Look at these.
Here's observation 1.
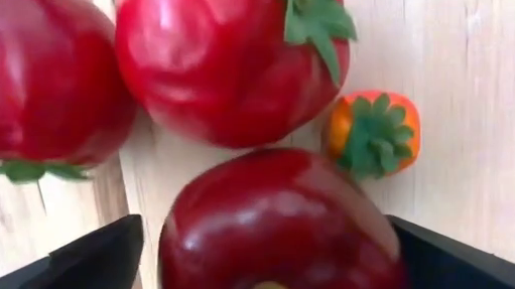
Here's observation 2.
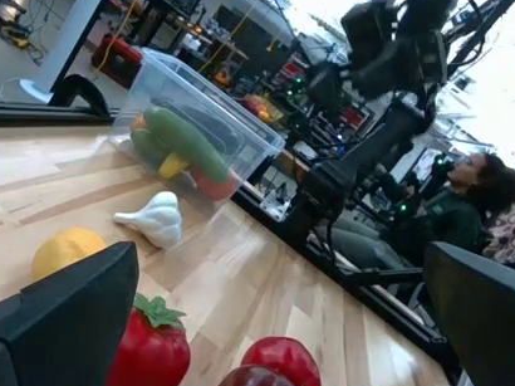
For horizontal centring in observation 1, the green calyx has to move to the left.
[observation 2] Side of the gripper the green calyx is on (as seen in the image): left
